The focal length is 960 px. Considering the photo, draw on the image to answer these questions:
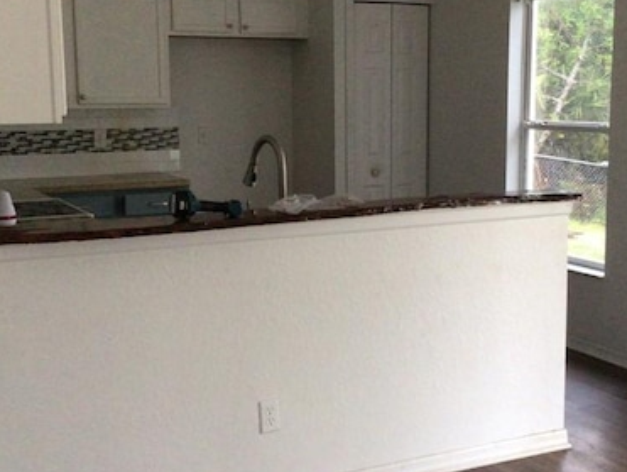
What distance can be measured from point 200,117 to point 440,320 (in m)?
2.87

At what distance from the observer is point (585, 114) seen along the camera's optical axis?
4.92 meters

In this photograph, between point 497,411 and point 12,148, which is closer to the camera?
point 497,411

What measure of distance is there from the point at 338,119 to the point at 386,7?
0.73 m

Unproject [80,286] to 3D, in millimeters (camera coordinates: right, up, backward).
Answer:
(-689, -150, -2859)

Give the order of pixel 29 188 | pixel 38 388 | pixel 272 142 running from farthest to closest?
1. pixel 29 188
2. pixel 272 142
3. pixel 38 388

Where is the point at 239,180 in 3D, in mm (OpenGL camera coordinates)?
(-464, 349, -5998)

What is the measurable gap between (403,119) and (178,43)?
56.0 inches

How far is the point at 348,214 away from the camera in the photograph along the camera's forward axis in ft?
10.5

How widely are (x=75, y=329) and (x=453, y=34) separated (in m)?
3.47

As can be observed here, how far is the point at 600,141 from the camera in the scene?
4.81 metres

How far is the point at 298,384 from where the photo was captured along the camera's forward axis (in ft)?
10.6

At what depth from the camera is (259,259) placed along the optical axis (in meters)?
3.10

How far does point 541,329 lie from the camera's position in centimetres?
364

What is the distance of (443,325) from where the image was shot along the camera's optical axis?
345 cm

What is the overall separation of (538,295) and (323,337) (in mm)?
907

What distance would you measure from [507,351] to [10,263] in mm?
1825

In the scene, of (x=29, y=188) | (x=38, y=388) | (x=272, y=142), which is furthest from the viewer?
(x=29, y=188)

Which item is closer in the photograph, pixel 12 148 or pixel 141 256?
pixel 141 256

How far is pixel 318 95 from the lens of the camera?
5724 millimetres

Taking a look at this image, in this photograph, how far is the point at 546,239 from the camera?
11.8 feet

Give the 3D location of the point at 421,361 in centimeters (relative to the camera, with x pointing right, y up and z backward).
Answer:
(39, -45, -343)
